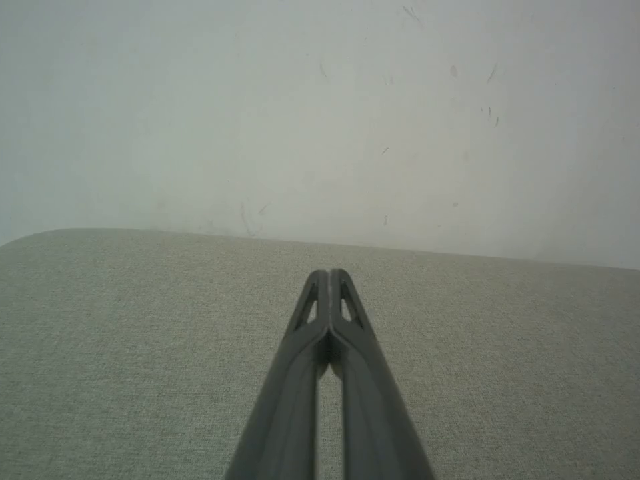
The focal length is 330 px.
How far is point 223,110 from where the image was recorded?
52.4cm

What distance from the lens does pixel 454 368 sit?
0.274 m

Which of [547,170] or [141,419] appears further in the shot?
[547,170]

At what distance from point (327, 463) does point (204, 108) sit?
508 millimetres

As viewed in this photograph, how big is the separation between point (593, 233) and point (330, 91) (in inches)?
24.36

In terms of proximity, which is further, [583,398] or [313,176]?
[313,176]

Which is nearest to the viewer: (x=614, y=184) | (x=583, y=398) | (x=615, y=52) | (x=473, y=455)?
(x=473, y=455)

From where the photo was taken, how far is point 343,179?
0.584 metres

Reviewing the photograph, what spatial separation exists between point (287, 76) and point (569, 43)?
0.447 m

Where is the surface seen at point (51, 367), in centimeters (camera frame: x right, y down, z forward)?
(-20.6, 9.7, 25.6)

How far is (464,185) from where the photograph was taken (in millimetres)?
592

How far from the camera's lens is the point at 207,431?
21.5 centimetres

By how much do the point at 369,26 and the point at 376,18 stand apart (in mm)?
14

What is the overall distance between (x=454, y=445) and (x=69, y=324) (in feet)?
1.078

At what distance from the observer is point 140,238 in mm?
457

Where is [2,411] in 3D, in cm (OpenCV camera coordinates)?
(-21.6, 11.7, 22.4)

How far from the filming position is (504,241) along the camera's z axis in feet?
2.144

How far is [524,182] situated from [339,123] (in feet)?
1.200

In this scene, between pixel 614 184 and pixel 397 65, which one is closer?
pixel 397 65

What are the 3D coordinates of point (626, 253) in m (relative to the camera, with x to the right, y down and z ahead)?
(0.681, 0.030, 0.673)

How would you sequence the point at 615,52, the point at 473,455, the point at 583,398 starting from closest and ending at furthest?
the point at 473,455
the point at 583,398
the point at 615,52

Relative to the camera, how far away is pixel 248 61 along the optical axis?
19.23 inches

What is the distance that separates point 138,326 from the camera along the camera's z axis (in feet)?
0.971
